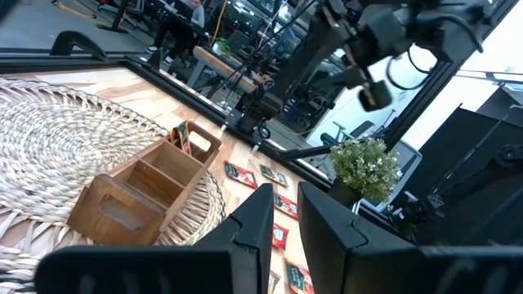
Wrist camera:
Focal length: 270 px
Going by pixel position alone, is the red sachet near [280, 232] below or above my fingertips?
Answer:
Below.
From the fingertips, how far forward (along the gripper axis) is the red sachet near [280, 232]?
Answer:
Around 28.9 cm.
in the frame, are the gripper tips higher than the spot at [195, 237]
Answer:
Yes.
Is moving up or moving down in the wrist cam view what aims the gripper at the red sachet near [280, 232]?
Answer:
Down.
